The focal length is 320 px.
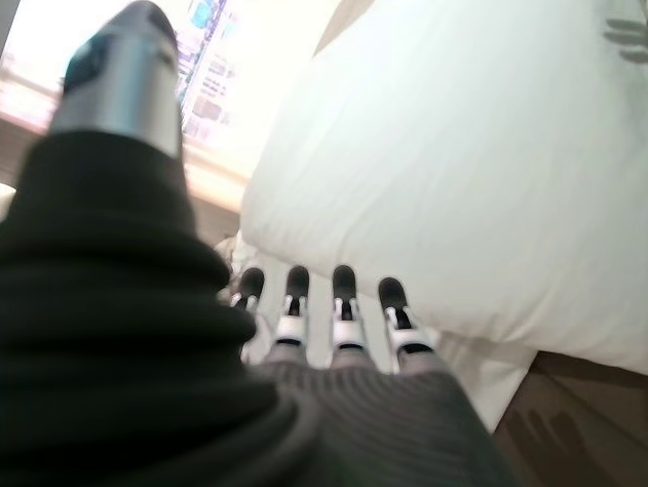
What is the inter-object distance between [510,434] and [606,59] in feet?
1.379

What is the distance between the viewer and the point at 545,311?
0.326 metres

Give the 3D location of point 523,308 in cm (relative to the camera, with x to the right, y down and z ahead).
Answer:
(19.4, 6.2, 33.9)

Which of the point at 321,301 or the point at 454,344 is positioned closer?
the point at 454,344

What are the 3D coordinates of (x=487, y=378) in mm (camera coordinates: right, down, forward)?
(198, 164, 427)

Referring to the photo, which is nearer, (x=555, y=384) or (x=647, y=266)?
(x=647, y=266)

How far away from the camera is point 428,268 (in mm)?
414

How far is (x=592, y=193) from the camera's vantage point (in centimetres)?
31.5

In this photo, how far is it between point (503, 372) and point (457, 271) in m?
0.142

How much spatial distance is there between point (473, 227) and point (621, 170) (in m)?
0.129

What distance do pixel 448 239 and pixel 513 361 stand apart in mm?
165

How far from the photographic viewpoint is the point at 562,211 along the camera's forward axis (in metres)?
0.327

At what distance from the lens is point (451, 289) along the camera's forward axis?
1.284 ft

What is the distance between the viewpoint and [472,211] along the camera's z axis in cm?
38.7

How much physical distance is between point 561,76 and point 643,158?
12.0cm

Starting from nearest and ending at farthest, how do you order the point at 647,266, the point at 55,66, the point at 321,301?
the point at 647,266
the point at 321,301
the point at 55,66

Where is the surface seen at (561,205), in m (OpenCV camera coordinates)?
(0.226, -0.037, 0.328)

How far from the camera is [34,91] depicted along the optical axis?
2177mm

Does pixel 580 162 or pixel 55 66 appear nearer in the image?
pixel 580 162

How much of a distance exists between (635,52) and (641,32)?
27 millimetres

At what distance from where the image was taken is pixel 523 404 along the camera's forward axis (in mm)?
418

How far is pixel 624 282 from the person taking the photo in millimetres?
290

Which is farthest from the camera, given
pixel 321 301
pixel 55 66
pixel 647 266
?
pixel 55 66
